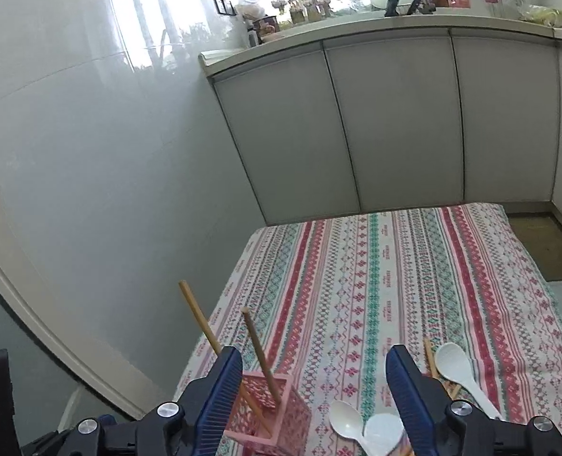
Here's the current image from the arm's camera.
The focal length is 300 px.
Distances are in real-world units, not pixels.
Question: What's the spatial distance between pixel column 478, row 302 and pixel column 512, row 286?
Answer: 74mm.

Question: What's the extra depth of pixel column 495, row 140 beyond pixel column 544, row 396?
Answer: 594mm.

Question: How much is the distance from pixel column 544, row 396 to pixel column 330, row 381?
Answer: 296mm.

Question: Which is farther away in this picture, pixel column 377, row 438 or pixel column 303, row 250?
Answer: Pixel column 303, row 250.

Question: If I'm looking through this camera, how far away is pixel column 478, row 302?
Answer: 371mm.

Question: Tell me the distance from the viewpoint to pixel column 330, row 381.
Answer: 351mm.

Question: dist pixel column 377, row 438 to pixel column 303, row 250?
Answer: 417mm.

